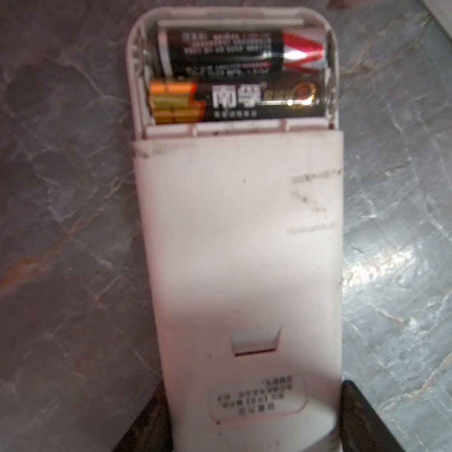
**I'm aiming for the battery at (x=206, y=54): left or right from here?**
Left.

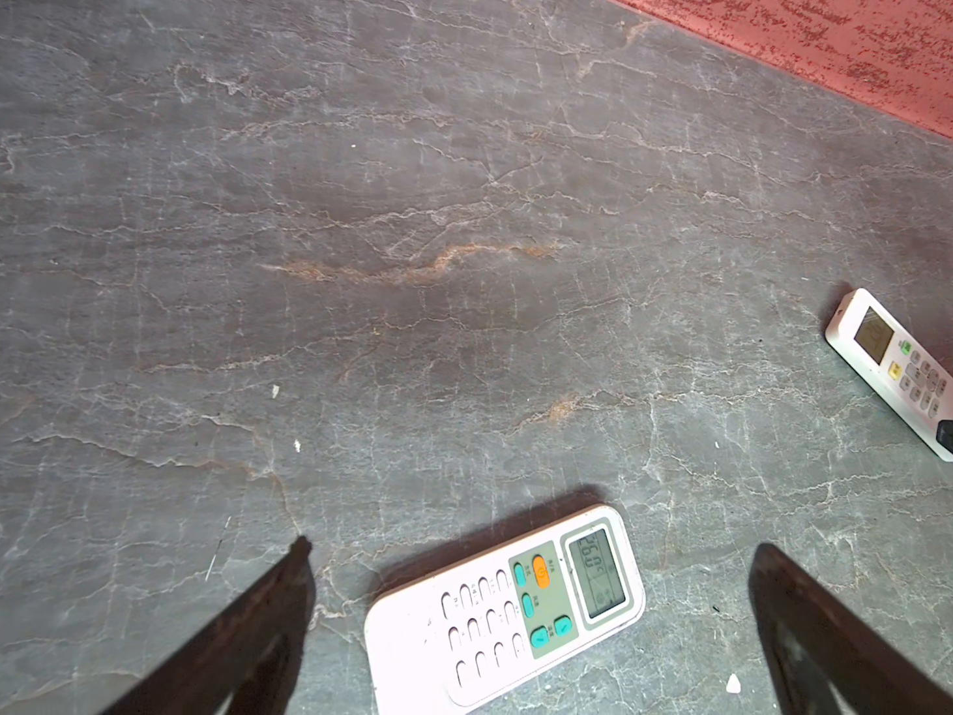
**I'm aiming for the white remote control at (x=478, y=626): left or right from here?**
Left.

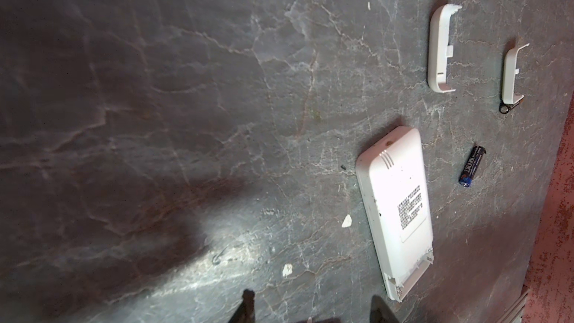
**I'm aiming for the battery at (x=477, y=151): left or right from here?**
Right.

